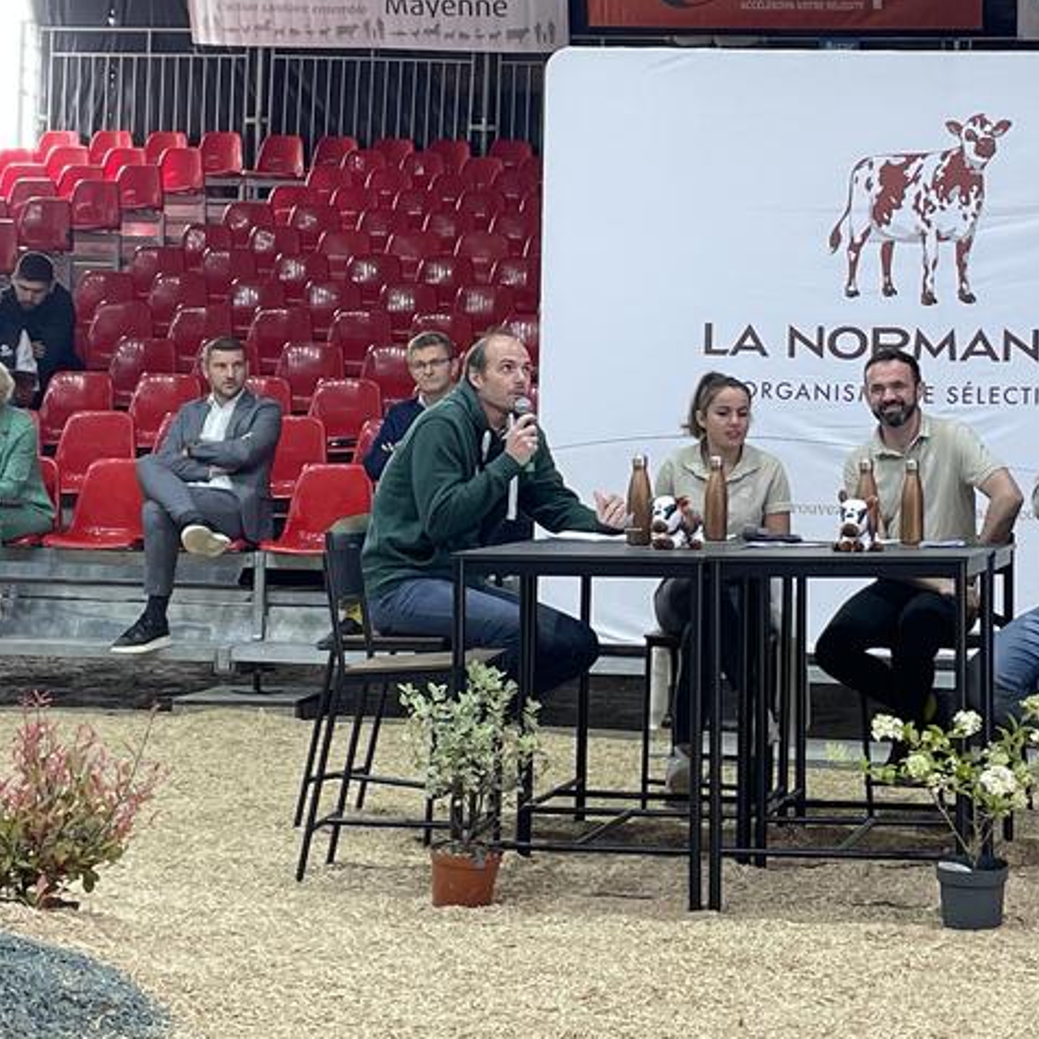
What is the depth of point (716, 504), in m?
5.94
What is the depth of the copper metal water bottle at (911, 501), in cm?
587.9
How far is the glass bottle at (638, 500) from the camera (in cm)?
594.5
